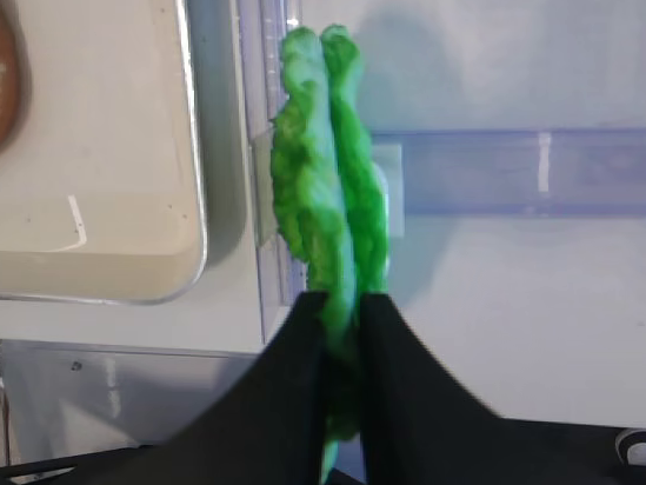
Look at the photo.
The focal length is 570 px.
- Depth to the spot at (59, 141), please.
- about 23.6 cm
- Distance from camera: which is greater, the spot at (491, 396) or the spot at (525, 184)?
- the spot at (491, 396)
- Depth of the spot at (95, 105) from the viewer?
- about 22.8 cm
- How far apart, point to point, are the spot at (95, 105) and the spot at (525, 184)?
- about 16.9 cm
- What's the distance to the spot at (22, 134) from the camera position?
- about 23.7 cm
- the depth at the spot at (0, 124)?
- about 22.3 cm
- For this image, determine the depth of the spot at (139, 298).
- about 23.0 cm
